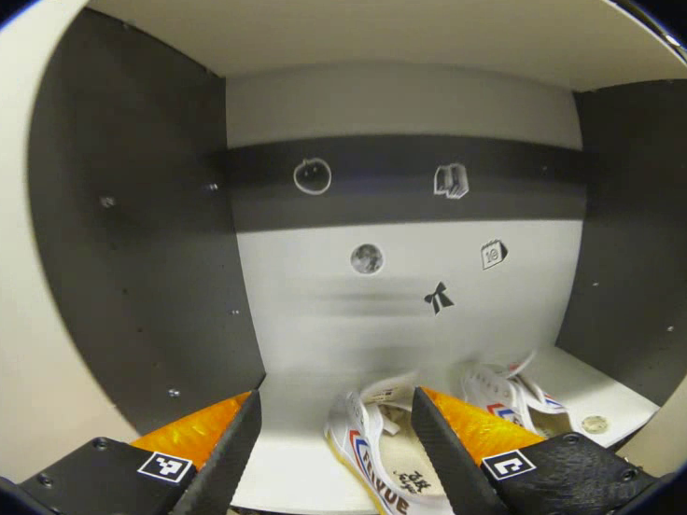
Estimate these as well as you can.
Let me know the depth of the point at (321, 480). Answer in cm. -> Its depth is about 19.1 centimeters.
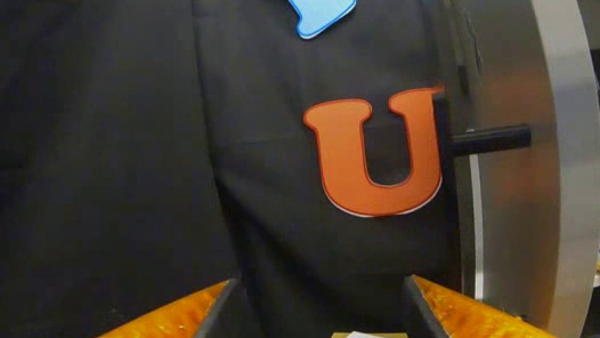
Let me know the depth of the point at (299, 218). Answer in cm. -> Its depth is about 90.9 centimeters.
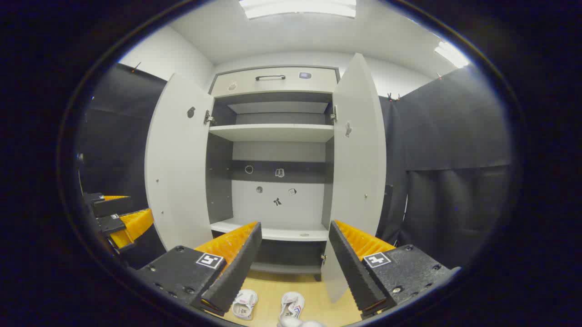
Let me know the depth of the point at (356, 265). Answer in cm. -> Its depth is about 6.4 centimeters.
